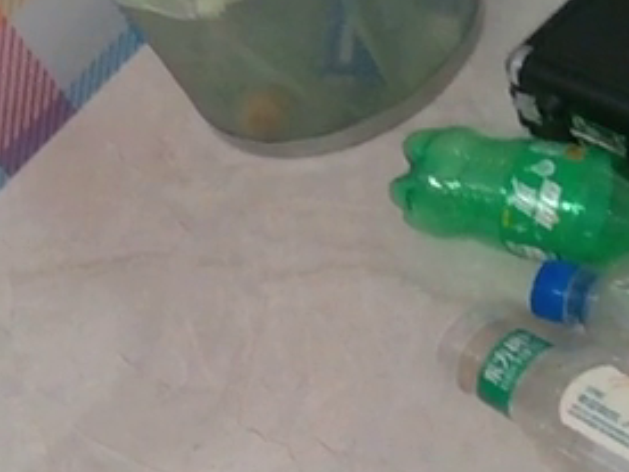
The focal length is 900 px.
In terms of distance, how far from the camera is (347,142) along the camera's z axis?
59.7 centimetres

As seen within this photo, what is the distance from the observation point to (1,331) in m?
0.612

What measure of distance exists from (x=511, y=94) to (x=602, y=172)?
0.089m

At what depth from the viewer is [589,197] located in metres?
0.451

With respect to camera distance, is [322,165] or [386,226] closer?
[386,226]

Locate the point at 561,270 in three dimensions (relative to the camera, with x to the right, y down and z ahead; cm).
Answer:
(11.5, 1.7, 45.0)

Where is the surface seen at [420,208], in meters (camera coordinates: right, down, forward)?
(0.056, -0.014, 0.505)

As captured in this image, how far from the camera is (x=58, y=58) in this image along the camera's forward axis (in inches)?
30.34

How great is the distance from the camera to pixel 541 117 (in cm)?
52.0

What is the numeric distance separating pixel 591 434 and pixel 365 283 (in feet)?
0.595

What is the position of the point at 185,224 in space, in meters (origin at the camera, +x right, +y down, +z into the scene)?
(-0.089, -0.008, 0.612)

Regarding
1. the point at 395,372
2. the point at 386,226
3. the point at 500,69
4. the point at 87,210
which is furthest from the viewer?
the point at 87,210

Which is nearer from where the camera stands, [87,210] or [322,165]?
[322,165]

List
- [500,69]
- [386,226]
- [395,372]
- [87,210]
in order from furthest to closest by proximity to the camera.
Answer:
[87,210] → [500,69] → [386,226] → [395,372]

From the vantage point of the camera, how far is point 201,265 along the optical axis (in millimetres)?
585

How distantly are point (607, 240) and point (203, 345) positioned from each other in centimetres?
23.3

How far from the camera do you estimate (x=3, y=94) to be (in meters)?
0.746

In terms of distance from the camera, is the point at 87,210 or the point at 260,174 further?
the point at 87,210

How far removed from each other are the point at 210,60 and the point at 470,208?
180 millimetres

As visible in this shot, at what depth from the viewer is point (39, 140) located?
2.592ft

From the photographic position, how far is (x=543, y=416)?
39.7 cm

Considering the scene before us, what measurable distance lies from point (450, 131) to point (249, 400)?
0.185m

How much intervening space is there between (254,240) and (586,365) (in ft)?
0.802
